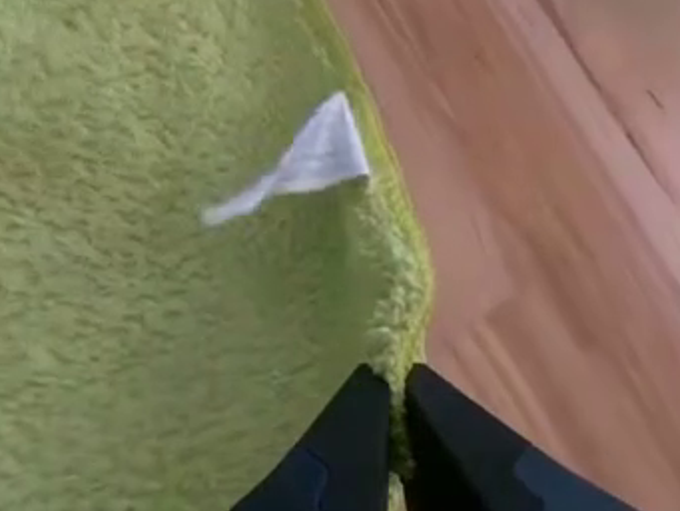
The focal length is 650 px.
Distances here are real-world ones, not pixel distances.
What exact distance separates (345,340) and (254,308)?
0.82 inches

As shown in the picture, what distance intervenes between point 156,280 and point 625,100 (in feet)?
0.415

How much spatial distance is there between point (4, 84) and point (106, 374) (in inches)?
2.65

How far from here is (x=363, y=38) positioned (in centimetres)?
16.2

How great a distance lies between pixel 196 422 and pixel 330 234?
4.9 centimetres

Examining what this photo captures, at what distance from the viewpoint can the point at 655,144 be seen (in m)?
0.169

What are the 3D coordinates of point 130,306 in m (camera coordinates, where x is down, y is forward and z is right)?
(0.011, 0.136, -0.044)

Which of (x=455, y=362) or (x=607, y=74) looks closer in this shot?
(x=455, y=362)

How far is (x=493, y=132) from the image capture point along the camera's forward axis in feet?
0.532

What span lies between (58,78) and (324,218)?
0.066 meters

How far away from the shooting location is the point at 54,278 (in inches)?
5.31

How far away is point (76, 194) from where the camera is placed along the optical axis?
13.9 cm

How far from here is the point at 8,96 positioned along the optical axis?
14.1 cm

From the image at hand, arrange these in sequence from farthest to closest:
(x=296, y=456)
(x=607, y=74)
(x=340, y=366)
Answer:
(x=607, y=74) > (x=340, y=366) > (x=296, y=456)

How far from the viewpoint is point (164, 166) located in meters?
0.144

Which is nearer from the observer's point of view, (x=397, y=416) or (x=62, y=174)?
(x=397, y=416)

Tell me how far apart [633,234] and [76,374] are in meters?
0.134

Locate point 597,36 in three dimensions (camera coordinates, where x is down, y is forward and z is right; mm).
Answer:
(-58, 174, 68)

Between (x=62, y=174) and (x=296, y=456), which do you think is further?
(x=62, y=174)

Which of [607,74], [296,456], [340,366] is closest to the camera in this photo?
[296,456]

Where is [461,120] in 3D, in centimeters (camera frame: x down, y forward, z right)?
(-3.3, 16.1, 3.0)

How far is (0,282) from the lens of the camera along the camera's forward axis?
0.133 meters

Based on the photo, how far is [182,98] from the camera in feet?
0.485
